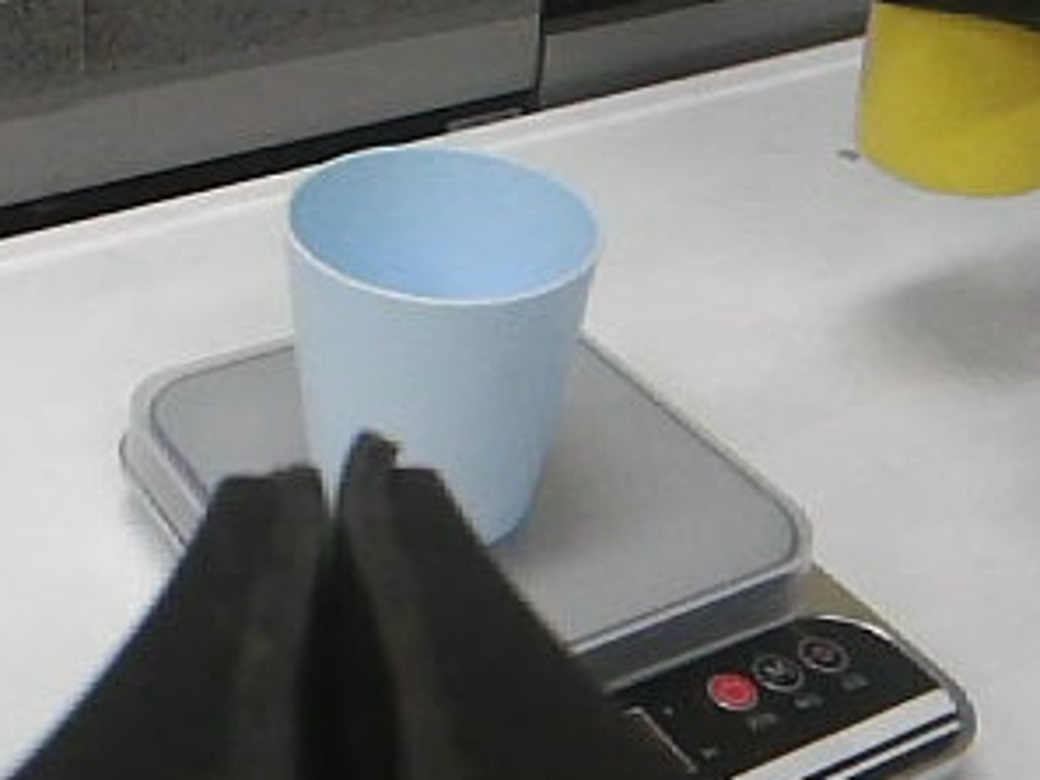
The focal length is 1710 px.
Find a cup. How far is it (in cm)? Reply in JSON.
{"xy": [442, 264], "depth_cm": 44.9}
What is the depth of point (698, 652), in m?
0.421
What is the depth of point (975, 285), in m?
0.627
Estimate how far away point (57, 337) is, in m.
0.575
